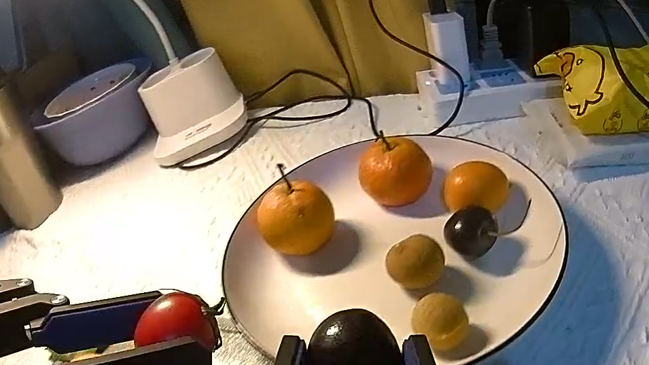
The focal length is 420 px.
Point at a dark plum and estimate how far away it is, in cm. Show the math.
Position in the image: (471, 233)
Edges: (453, 249), (490, 212)
Span in pixels = sqrt((490 - 453)^2 + (249 - 212)^2) = 52 px
True span ≈ 2.7 cm
Depth = focal length * true span / span in pixels = 420 * 2.7 / 52 = 21.8 cm
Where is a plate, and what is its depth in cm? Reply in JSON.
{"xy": [552, 228], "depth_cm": 19.5}
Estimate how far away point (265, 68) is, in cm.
40.9
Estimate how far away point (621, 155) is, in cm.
23.9
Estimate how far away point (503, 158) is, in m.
0.236
